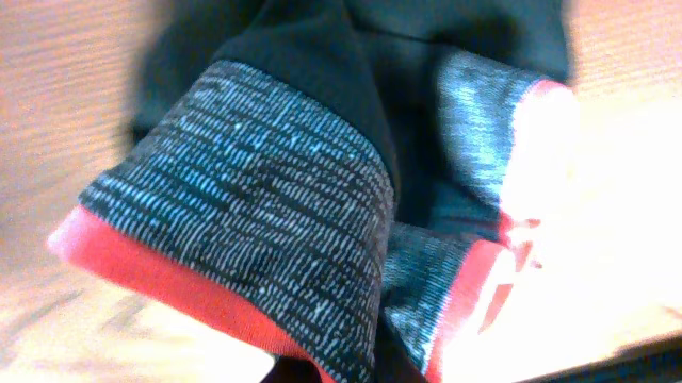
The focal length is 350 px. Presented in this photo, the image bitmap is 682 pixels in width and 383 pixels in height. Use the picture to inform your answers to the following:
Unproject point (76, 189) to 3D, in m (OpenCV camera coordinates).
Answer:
(-0.153, -0.001, 0.197)

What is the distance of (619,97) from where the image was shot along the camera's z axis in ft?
0.689

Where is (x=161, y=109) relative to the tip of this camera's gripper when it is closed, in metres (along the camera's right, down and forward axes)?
(-0.097, -0.078, 0.089)

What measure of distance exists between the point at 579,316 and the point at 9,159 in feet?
1.329

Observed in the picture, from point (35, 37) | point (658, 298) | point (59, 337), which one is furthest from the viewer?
point (658, 298)

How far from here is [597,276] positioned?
10.44 inches

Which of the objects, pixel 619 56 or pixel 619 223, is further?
pixel 619 223

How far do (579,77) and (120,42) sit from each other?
0.827 feet

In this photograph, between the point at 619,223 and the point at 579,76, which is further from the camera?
the point at 619,223

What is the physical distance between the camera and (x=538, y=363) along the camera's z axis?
29.8cm

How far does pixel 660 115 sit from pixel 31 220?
390 mm

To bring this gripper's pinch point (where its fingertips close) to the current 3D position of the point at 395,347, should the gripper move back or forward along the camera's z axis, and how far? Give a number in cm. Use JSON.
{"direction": "back", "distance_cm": 3.0}

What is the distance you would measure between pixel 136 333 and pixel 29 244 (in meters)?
0.088

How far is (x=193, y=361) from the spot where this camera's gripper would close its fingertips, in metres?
0.217

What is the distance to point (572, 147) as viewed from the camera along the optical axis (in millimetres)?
220

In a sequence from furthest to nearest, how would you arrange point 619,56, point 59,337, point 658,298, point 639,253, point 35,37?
point 658,298, point 639,253, point 59,337, point 619,56, point 35,37

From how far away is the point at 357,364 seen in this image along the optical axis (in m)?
0.065

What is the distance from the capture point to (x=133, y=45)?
0.171 meters

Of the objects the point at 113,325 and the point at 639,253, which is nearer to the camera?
the point at 113,325

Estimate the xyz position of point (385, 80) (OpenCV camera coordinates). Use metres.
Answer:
(0.021, -0.056, 0.174)

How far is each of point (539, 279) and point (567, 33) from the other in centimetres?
17.1

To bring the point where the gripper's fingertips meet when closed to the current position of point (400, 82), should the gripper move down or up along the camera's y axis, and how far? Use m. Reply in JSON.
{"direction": "up", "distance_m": 0.089}

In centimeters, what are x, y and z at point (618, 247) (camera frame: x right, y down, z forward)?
(20.6, 4.2, 25.7)

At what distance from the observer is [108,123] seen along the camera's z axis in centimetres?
18.5

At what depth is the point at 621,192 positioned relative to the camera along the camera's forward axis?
0.238m

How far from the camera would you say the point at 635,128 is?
219 millimetres
